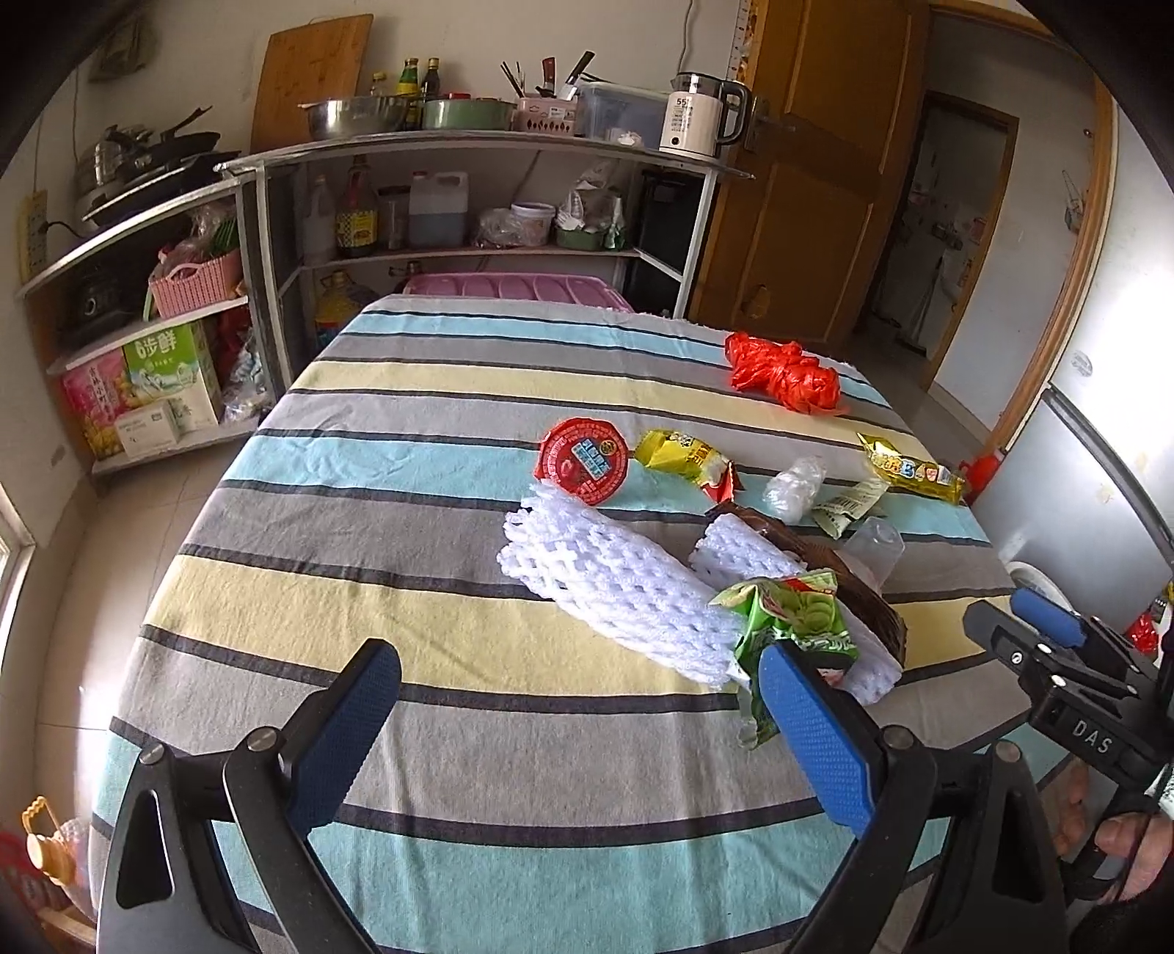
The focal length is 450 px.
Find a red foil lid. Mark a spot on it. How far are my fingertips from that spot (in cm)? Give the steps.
Where the fingertips would meet: pixel (580, 631), depth ≈ 13.1 cm
Red foil lid: pixel (580, 455), depth ≈ 22.0 cm
Ahead = object depth - fingertip depth = 22.0 - 13.1 = 8.9 cm
Right of the fingertips ≈ 0.0 cm
Down from the fingertips ≈ -6.3 cm
Straight-line distance = √(ahead² + right² + down²) = √(8.9² + 0.0² + (-6.3)²) = 10.9 cm
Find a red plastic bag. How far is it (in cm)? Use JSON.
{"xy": [792, 376], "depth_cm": 32.5}
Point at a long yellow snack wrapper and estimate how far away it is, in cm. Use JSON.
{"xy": [927, 478], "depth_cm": 28.3}
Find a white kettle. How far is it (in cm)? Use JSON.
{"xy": [703, 137], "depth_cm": 71.2}
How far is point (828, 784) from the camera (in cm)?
6.6
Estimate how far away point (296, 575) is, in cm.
17.6
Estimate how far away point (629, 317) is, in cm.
43.7
